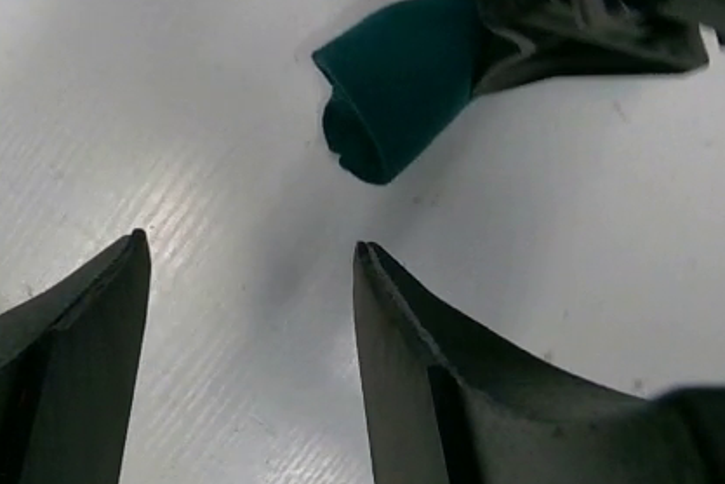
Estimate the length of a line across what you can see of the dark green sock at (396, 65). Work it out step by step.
Real size ≈ 4.8 cm
Edge pixels: (365, 19), (439, 130)
Size in the image = √((439 − 365)² + (130 − 19)²) = 133 px
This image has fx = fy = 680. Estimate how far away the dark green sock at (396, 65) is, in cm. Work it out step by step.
Depth = focal length × real size ÷ size in the image = 680 × 4.8 ÷ 133 = 24.5 cm
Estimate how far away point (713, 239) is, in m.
0.282
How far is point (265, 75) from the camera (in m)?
0.285
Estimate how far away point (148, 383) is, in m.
0.278
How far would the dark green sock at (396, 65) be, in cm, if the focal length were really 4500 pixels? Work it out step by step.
Depth = focal length × real size ÷ size in the image = 4500 × 4.8 ÷ 133 = 162.4 cm
